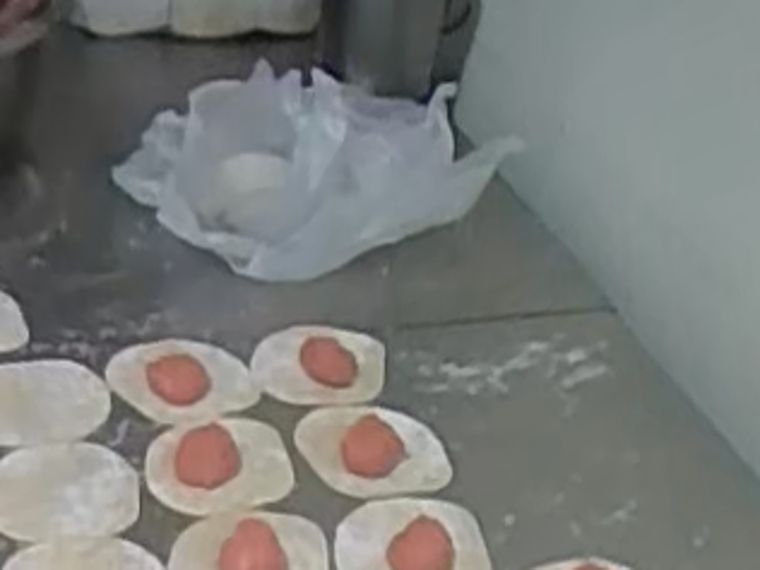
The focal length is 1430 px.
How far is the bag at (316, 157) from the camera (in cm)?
103.7
